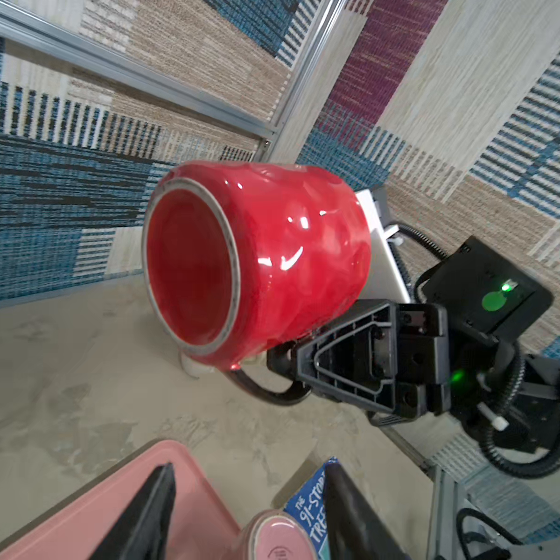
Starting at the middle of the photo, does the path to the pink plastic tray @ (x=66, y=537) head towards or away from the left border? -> Towards
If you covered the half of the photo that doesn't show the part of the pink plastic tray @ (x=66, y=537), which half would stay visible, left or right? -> Left
